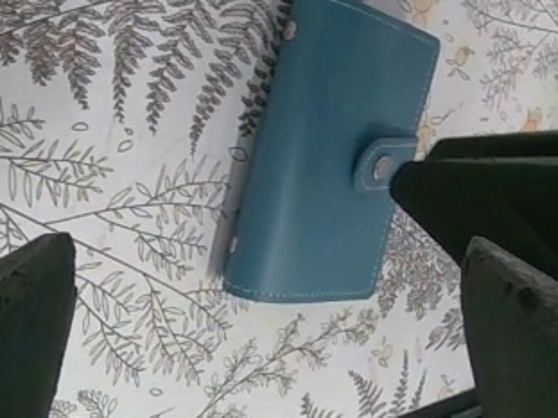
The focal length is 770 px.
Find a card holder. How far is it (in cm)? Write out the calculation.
Position in the image: (323, 153)
Endpoints: (290, 303), (373, 7)
Size in pixels = √((373 - 290)² + (303 - 7)²) = 307 px
True size ≈ 10.6 cm
Depth = focal length × true size / size in pixels = 770 × 10.6 / 307 = 26.6 cm
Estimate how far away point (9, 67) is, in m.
0.193
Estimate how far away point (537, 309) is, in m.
0.103
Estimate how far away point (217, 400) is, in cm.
28.2
